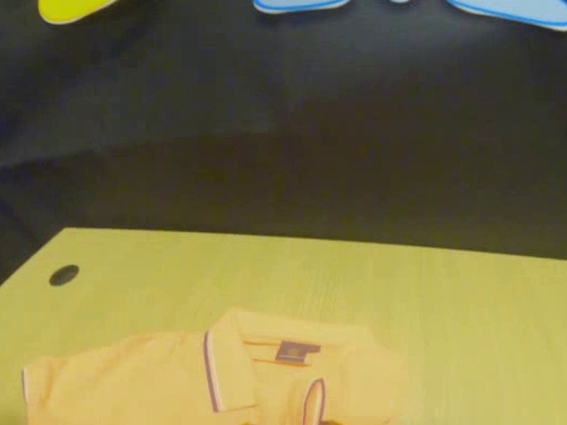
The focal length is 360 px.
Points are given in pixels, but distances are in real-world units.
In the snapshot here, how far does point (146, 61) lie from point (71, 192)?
0.326m

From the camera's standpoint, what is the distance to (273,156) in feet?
1.509

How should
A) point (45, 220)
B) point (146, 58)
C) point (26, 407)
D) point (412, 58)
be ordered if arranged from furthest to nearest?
point (45, 220)
point (146, 58)
point (412, 58)
point (26, 407)

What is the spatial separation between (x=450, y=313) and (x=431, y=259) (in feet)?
0.381

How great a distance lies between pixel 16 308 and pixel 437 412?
1.834 feet

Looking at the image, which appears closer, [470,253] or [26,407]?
[26,407]

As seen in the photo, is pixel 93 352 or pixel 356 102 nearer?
pixel 93 352

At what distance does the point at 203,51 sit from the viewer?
39.8cm

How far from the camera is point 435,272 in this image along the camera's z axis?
42.7 centimetres

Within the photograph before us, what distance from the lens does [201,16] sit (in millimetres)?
374

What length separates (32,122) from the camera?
1.712ft

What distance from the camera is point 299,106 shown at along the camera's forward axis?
0.415 meters

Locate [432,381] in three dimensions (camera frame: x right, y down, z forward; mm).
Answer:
(140, 172, 266)

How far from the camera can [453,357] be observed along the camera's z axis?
0.290 meters

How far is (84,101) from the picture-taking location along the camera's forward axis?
0.471 m

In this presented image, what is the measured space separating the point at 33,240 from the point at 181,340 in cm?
64.6

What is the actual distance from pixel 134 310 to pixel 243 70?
0.360 meters

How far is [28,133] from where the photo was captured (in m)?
0.536

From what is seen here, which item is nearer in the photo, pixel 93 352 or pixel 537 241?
pixel 93 352

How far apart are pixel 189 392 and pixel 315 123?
36.5 centimetres

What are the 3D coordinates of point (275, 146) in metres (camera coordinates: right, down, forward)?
(-0.011, -0.099, 0.452)

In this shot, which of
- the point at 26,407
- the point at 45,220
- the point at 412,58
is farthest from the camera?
the point at 45,220

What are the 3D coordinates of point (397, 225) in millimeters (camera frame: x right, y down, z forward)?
(160, 16, 476)
